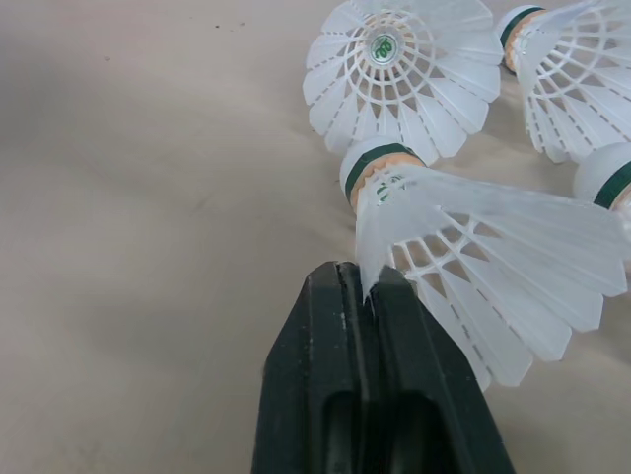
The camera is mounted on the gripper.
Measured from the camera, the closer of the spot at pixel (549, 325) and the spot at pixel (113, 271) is the spot at pixel (549, 325).
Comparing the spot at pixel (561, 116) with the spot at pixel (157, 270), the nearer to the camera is the spot at pixel (157, 270).
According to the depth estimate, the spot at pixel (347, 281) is 8.4 centimetres from the camera.
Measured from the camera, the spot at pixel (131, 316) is 10.8 centimetres away.
